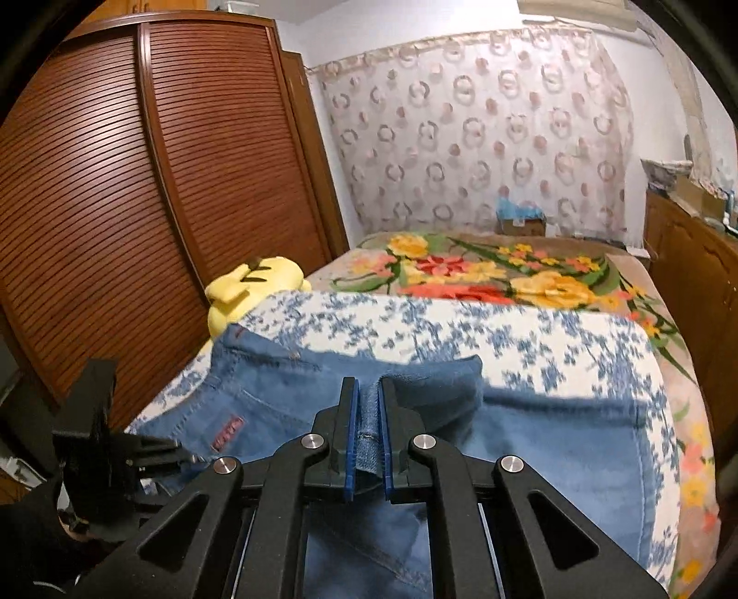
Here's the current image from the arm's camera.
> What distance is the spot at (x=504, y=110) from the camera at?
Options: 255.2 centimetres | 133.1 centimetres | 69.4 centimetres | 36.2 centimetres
133.1 centimetres
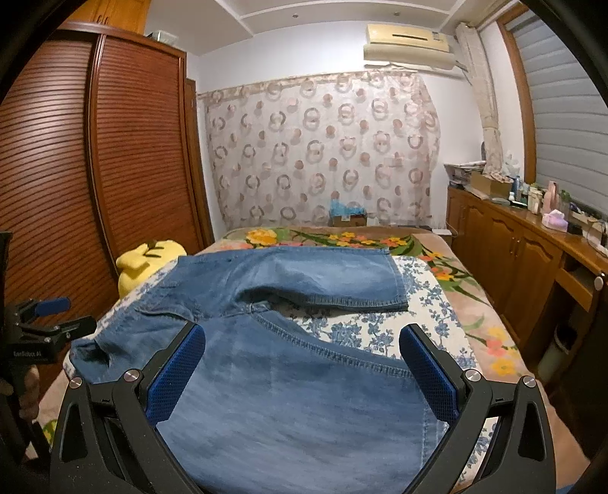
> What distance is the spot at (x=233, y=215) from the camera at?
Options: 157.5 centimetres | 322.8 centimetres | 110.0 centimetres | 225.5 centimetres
225.5 centimetres
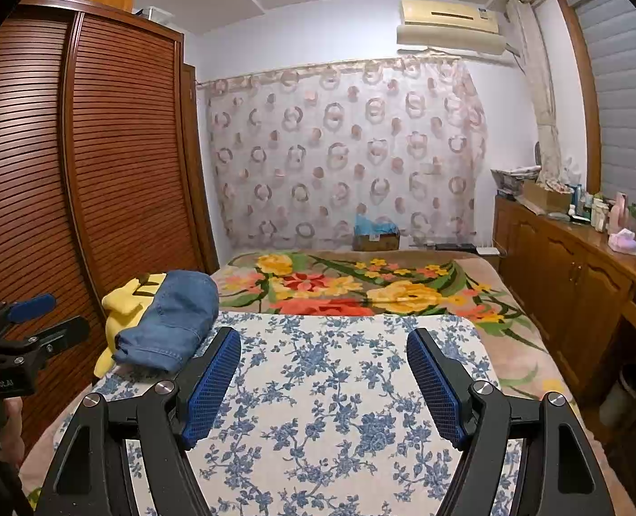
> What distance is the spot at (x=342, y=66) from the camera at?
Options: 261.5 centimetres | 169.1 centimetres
169.1 centimetres
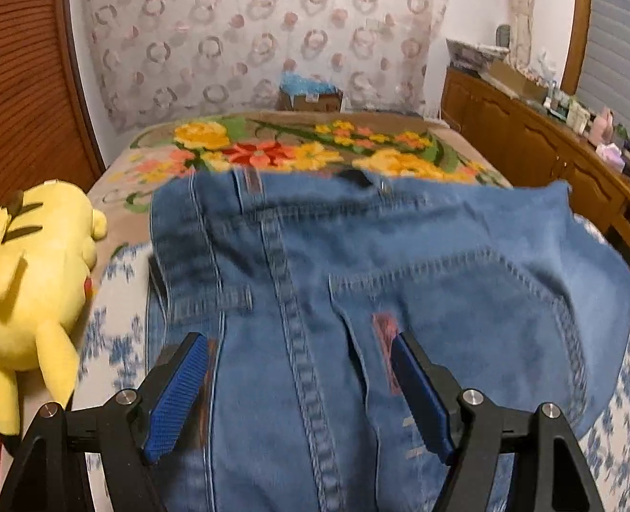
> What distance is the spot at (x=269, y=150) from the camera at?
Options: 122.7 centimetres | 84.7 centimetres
84.7 centimetres
